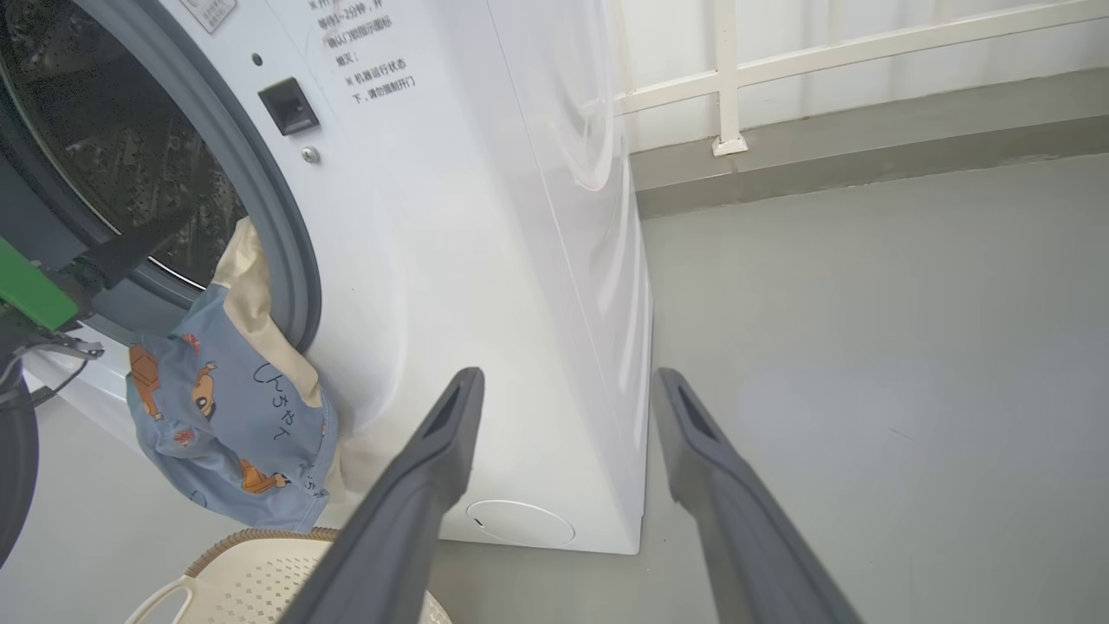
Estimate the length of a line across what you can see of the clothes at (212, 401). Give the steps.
Physical span ≈ 13.4 cm
Edges: (137, 436), (306, 360)
Span in the image = √((306 - 137)² + (436 - 360)²) = 185 px
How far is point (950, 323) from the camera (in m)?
0.527
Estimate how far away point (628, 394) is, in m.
0.410
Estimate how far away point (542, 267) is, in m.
0.217
